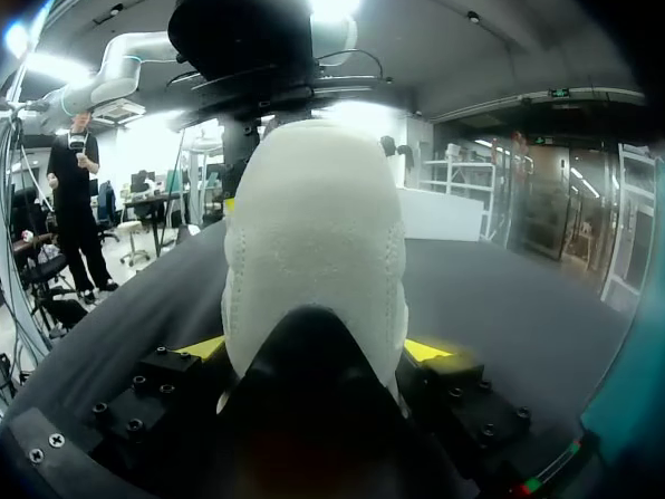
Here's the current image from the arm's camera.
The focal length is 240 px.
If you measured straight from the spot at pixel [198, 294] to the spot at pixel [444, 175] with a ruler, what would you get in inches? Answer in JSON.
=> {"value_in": 192.3}
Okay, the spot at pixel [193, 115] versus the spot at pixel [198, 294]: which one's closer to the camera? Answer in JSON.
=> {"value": "spot at pixel [193, 115]"}
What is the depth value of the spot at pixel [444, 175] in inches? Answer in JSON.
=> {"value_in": 164.6}
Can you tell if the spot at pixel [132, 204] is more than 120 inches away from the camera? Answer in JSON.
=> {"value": false}
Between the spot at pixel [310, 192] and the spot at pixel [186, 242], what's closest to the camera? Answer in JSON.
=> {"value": "spot at pixel [310, 192]"}
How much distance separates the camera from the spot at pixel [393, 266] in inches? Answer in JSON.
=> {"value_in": 3.2}
